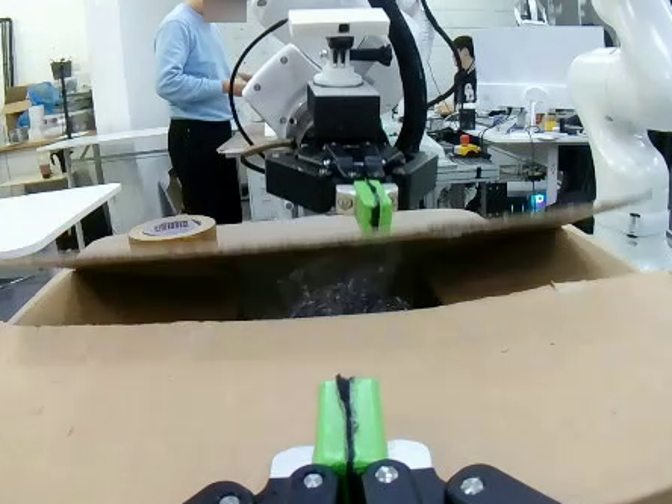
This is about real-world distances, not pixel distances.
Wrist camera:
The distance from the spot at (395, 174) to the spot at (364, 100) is 0.075 m.
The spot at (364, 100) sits 0.391 m from the camera.
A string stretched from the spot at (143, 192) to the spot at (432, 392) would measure 4.270 m.
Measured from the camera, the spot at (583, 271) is 0.318 m away.
